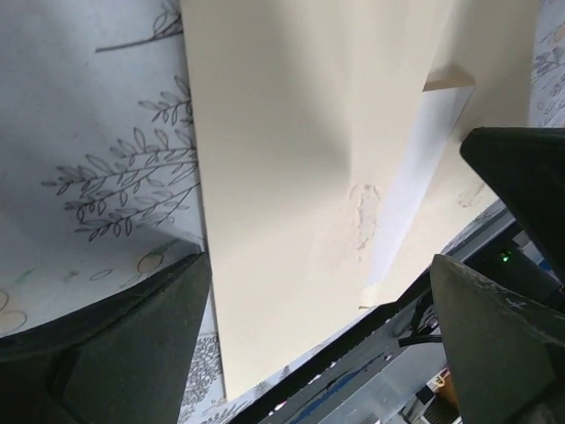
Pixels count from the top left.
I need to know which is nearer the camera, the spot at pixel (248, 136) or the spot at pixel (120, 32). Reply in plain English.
For the spot at pixel (248, 136) versus the spot at pixel (120, 32), closer to the camera is the spot at pixel (120, 32).
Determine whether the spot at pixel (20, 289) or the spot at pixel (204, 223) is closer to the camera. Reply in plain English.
Weighing the spot at pixel (20, 289) against the spot at pixel (204, 223) for camera distance, the nearer is the spot at pixel (20, 289).
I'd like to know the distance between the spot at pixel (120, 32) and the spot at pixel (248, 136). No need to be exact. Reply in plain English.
A string stretched from the spot at pixel (120, 32) to the spot at pixel (248, 136) would measure 0.05m.
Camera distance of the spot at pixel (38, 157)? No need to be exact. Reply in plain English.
In this image, the depth of the spot at pixel (38, 157) is roughly 0.10m.
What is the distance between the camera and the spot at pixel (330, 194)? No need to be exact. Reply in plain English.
Looking through the camera, the spot at pixel (330, 194) is about 0.17m away.
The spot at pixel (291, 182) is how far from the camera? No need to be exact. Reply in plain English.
By my estimate, the spot at pixel (291, 182) is 0.15m from the camera.
